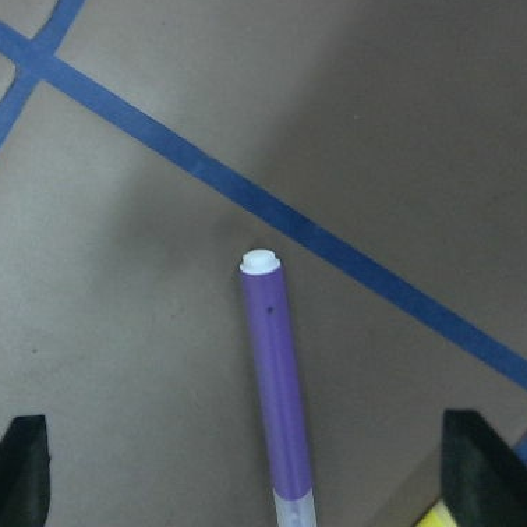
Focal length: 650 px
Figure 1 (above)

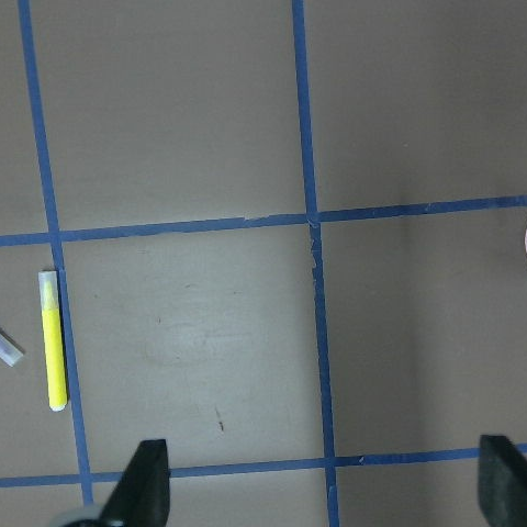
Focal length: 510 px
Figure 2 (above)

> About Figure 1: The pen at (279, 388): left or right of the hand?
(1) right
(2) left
(1) right
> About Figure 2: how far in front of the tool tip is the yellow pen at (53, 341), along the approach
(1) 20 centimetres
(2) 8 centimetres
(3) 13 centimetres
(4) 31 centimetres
(4) 31 centimetres
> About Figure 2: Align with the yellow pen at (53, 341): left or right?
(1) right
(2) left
(2) left
